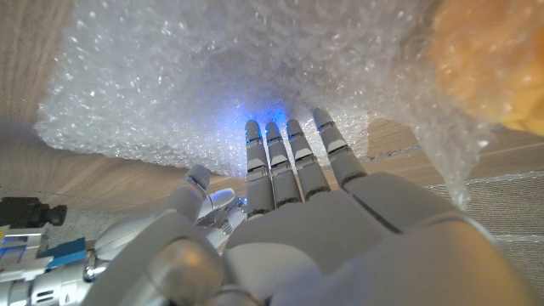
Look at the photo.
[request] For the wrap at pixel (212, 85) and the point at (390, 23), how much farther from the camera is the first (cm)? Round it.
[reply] roughly 4 centimeters
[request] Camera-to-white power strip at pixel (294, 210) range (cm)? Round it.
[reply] not in view
